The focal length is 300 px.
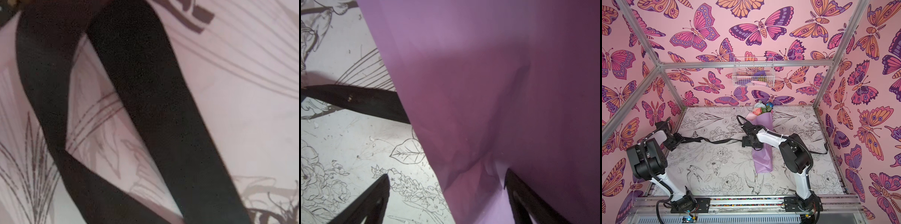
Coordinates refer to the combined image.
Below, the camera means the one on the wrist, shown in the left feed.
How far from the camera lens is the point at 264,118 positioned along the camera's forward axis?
5.64 inches

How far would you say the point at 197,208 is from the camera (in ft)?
0.435

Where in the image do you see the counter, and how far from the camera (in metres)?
(274, 15), 0.140 metres

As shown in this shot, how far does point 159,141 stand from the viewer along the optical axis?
0.402 ft

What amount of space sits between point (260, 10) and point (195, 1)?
0.095 feet

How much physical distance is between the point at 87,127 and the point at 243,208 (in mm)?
79

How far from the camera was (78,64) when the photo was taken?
0.356 feet

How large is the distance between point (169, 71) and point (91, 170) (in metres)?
0.046

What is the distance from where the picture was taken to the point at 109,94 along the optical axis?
0.375ft

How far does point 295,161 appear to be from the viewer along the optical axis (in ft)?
0.498

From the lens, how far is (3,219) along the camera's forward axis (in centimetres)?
10.2

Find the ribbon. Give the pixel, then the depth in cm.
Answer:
(176,135), 12.4 cm

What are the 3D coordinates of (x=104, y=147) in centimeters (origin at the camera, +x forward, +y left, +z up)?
(11.5, 1.9, -1.3)

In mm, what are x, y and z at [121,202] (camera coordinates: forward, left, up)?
(119, 12, -34)

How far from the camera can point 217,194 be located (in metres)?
0.135

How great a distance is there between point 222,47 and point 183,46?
0.056ft

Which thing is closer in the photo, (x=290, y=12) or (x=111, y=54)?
(x=111, y=54)
